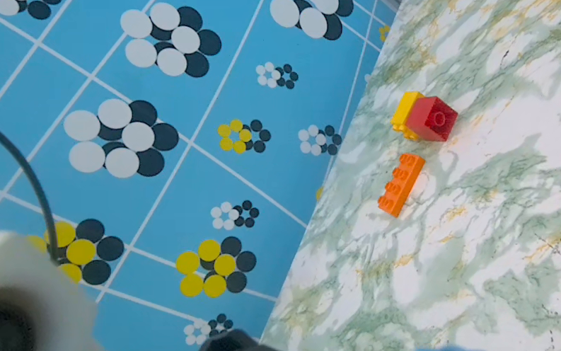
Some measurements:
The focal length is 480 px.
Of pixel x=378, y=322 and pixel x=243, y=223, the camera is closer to pixel x=378, y=322.
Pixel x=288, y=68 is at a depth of 0.77 metres.
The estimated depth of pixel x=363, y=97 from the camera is 0.73 metres.
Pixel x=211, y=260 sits 0.71 metres from the camera.
